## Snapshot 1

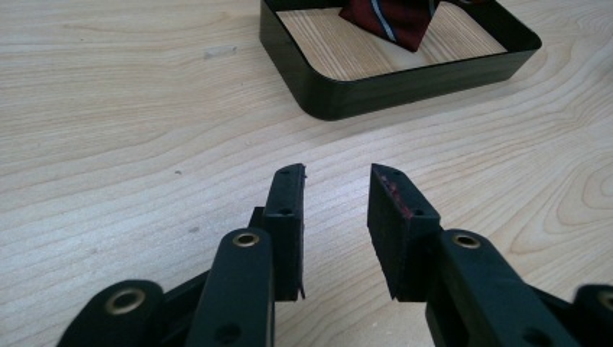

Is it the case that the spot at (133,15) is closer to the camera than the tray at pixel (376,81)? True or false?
false
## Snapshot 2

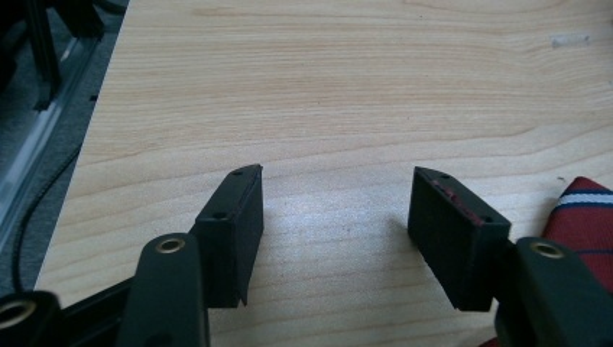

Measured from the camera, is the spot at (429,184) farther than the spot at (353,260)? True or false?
false
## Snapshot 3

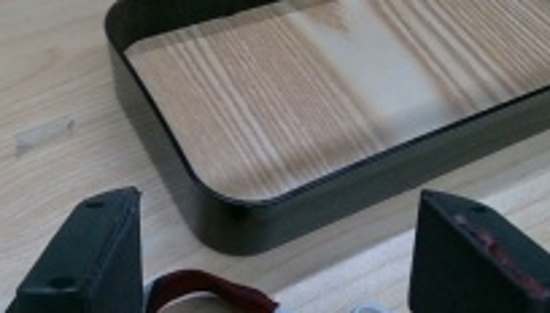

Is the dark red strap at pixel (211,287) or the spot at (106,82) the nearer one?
the dark red strap at pixel (211,287)
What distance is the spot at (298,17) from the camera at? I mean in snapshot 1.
about 0.222 m
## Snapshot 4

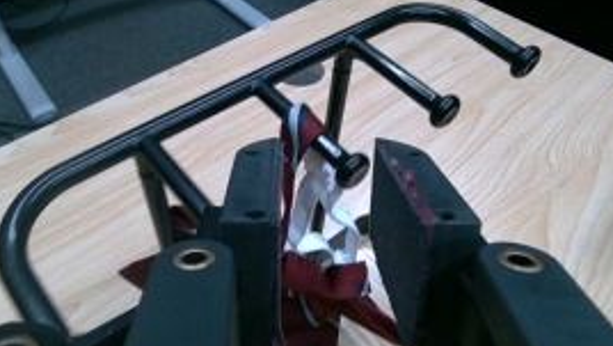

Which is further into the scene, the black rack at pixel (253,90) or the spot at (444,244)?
the black rack at pixel (253,90)
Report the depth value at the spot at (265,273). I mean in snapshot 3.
about 0.179 m
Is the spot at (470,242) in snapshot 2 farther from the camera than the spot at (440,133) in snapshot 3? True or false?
false
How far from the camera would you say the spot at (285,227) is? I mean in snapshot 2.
about 0.110 m
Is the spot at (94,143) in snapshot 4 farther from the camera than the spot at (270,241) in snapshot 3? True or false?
true
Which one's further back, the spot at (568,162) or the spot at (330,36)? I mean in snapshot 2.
the spot at (330,36)
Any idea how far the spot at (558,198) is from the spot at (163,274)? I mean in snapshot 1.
about 0.224 m
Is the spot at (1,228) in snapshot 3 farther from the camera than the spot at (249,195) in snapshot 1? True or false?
true
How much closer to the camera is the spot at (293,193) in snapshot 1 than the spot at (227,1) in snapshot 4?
1.582 m
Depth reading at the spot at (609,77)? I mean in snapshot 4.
about 0.491 m
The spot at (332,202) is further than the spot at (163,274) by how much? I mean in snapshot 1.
about 0.033 m
